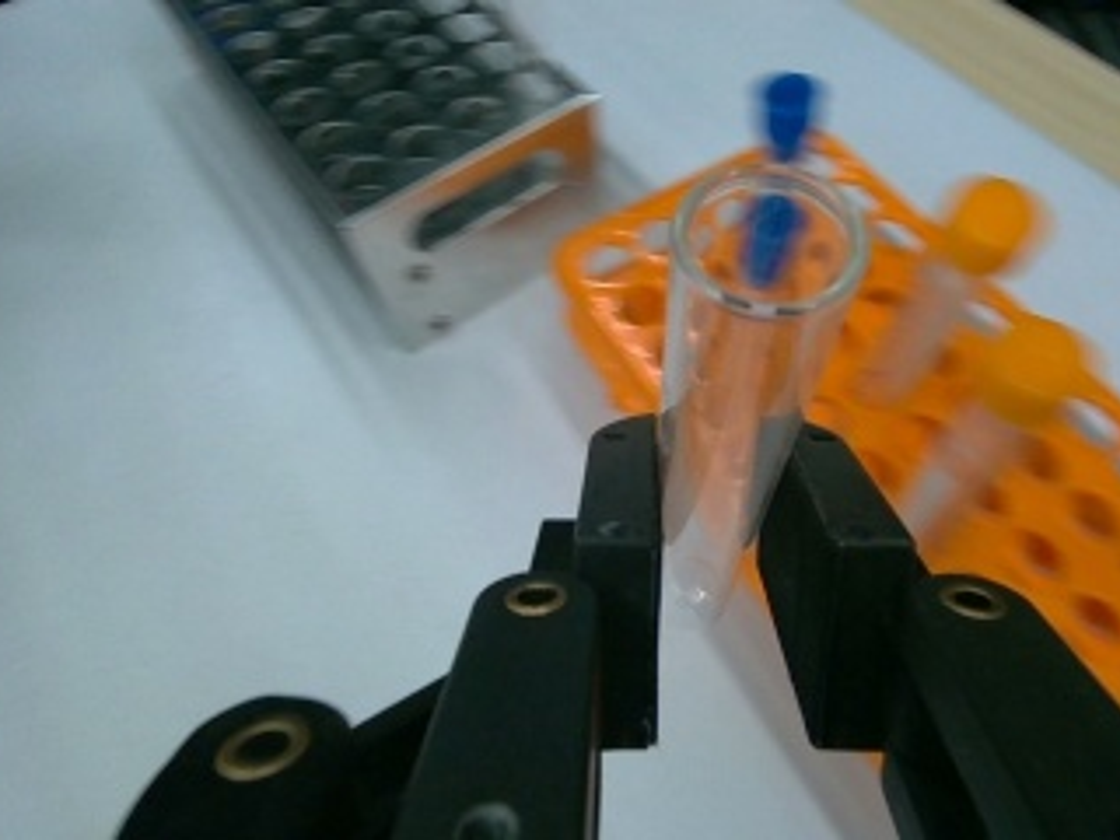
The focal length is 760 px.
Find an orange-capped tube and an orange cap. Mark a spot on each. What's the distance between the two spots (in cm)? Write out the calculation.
Orange-capped tube: pixel (992, 218), depth ≈ 16.3 cm
Orange cap: pixel (1037, 358), depth ≈ 14.4 cm
Offset in the image plane ≈ 3.2 cm
Depth offset = 16.3 - 14.4 = 1.9 cm
Distance = sqrt(offset in the image plane^2 + depth offset^2) = sqrt(3.2^2 + 1.9^2) = 3.7 cm
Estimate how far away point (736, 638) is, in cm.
24.9
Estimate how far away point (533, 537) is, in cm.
27.0
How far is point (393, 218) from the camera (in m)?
0.258
